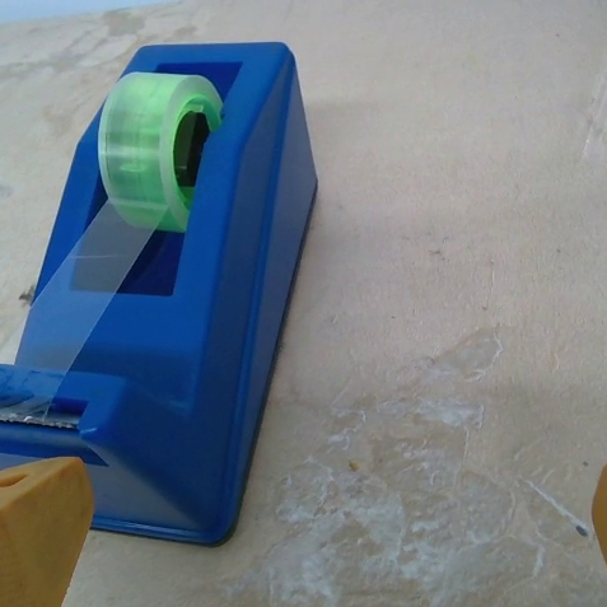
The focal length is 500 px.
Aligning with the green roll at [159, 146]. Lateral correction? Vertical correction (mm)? left 48 mm, up 50 mm
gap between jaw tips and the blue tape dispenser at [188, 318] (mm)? 57 mm
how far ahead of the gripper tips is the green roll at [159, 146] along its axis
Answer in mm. 64 mm
